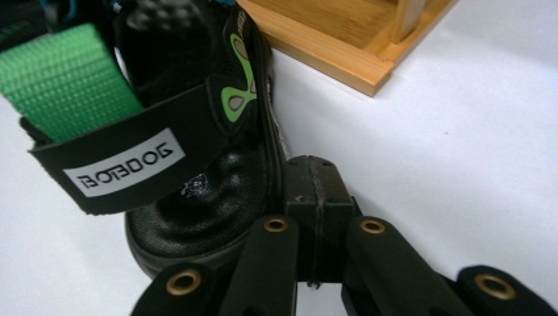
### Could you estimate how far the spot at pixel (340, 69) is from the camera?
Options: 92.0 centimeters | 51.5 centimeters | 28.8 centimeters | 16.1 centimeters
16.1 centimeters

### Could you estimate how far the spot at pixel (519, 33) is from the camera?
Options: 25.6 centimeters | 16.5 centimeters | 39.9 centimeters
16.5 centimeters

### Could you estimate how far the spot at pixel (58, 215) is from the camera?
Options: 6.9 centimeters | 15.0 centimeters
15.0 centimeters

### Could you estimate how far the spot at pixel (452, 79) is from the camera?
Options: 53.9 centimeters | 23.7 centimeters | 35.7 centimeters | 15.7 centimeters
15.7 centimeters

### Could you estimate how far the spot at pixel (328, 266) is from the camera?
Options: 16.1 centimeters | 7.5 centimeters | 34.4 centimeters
7.5 centimeters

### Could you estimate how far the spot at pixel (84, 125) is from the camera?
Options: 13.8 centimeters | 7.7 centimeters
7.7 centimeters

